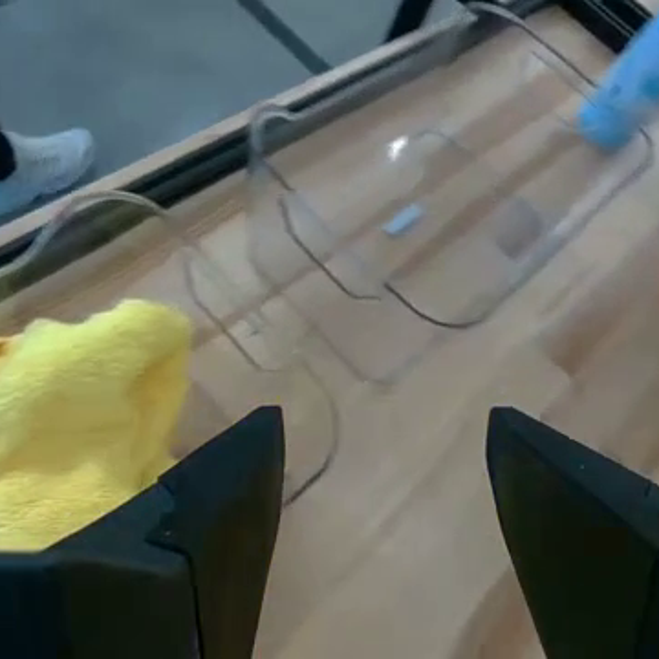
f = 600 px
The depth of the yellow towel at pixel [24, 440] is ten inches.
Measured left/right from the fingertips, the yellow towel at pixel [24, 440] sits six inches to the left.
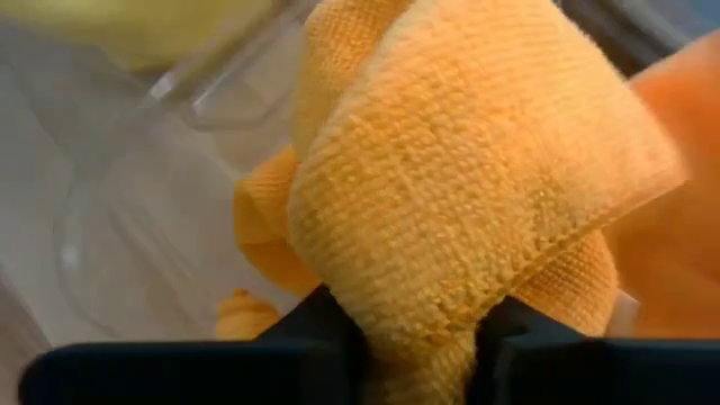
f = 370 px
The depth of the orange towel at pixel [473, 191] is three inches.
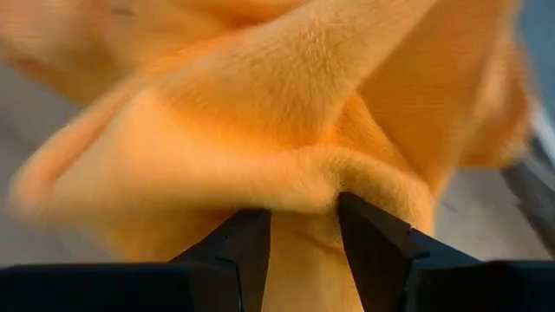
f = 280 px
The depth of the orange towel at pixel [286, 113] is four inches.
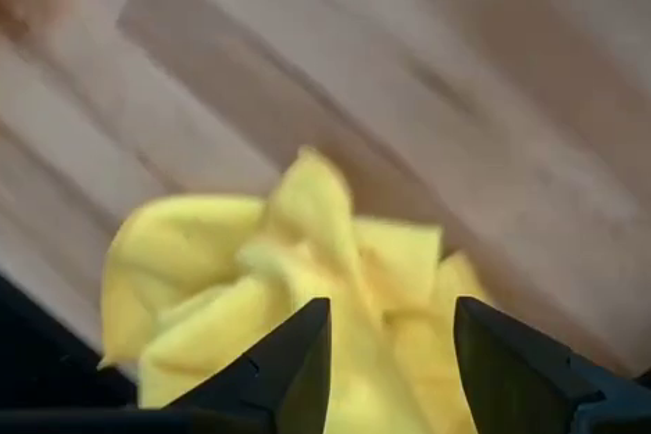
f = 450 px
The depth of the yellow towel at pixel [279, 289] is seven inches.
